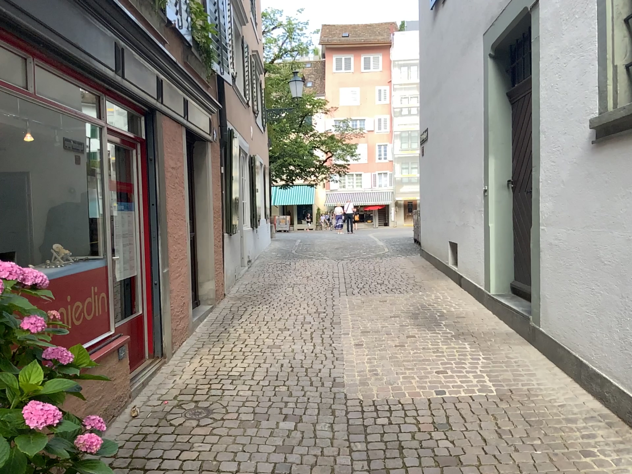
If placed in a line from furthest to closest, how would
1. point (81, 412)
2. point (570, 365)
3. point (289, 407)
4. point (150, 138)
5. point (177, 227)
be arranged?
point (177, 227)
point (150, 138)
point (570, 365)
point (289, 407)
point (81, 412)

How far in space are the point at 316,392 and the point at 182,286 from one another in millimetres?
1854

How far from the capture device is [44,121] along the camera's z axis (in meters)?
4.35

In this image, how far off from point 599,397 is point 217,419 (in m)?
2.47

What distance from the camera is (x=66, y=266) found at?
3312mm

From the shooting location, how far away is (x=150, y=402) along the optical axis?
11.7 ft

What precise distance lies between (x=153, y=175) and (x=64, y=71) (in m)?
1.50

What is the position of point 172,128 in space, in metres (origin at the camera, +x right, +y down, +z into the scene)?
(-1.28, -1.01, 4.89)

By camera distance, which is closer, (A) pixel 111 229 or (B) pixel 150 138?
(A) pixel 111 229

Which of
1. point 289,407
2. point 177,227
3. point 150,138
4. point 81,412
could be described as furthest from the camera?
point 177,227

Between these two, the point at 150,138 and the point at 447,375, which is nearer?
the point at 447,375

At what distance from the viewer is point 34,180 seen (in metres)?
4.37

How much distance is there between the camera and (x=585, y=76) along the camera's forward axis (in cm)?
362

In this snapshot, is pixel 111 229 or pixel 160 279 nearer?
pixel 111 229

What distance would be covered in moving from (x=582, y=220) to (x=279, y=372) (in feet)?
8.26

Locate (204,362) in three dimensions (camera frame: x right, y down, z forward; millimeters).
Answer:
(-892, 1059, 4430)

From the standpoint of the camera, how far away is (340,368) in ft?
14.1

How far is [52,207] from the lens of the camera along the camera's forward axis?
14.8ft

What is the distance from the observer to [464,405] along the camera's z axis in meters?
3.47

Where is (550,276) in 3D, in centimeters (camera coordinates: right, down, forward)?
(195, 32, 427)

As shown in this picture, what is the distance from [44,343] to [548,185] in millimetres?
3885

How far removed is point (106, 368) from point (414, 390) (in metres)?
2.10

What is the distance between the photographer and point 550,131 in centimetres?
420
